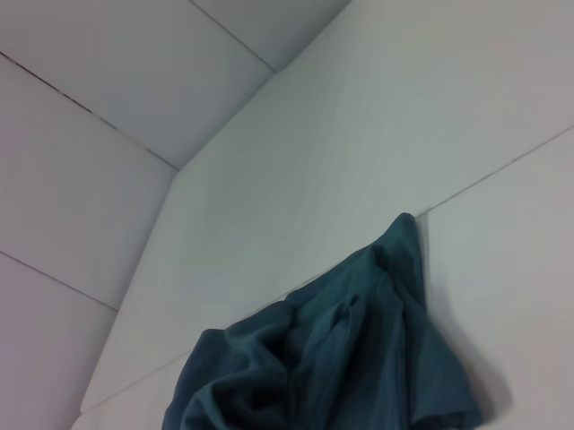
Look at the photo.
farther from camera: the spot at 366,232 or the spot at 281,65? Answer: The spot at 281,65
Quick check: how far is the spot at 60,291 from the spot at 518,362? No need to be exact. Say it as you would aloud. Answer: Ninety-two centimetres
Distance from camera to the spot at 60,291 minus distance to the spot at 429,69: what is it? No need to be exact. Say it as you would aloud. Answer: Forty-five centimetres
How far off is the spot at 518,362 from whoever took this picture? No need to be exact. Say it as you would aloud. Answer: Thirty centimetres
Need the farther of the spot at 91,305 and the spot at 318,347 from the camera. Answer: The spot at 91,305
